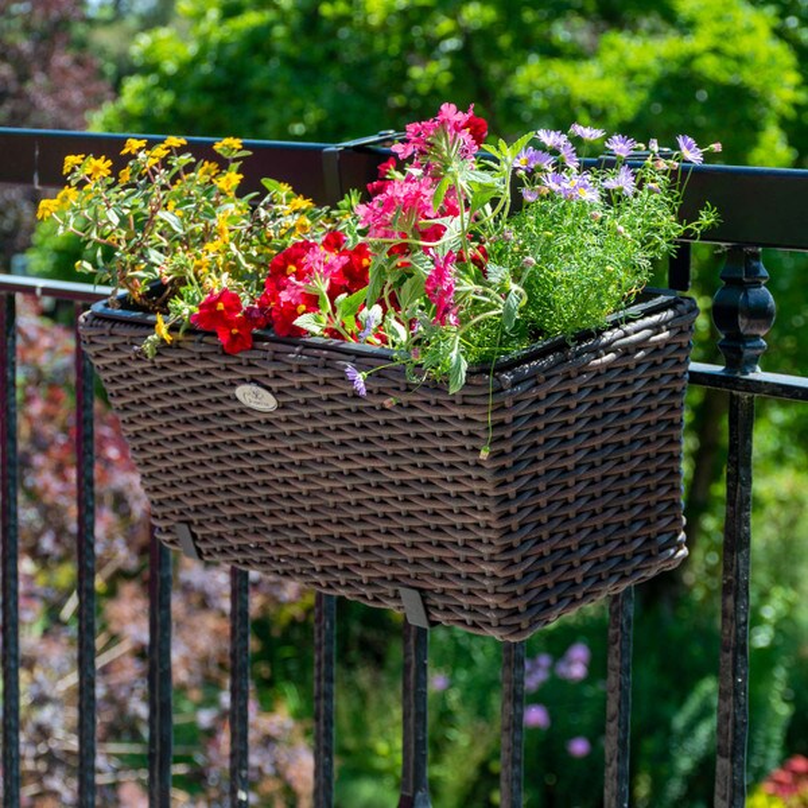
In this picture, how far from the camera is the planter rim?
1.81 m
How far is the brown wicker planter @ (415, 463) to the pink flower @ (443, 135)?
0.29 m
Work out how far the planter rim @ (478, 368) is from the decorative railing finial @ (744, 309).
0.34 m
How far is the pink flower @ (443, 135) from where the picture was taken?
1.86 m
Give the depth of the brown wicker planter relative to the camera.
1.87 m
I'd like the distance from the camera to the flower cluster @ (391, 239).
1.89 m
Are the camera and the decorative railing finial separated by more than 1 m? Yes or no?
Yes
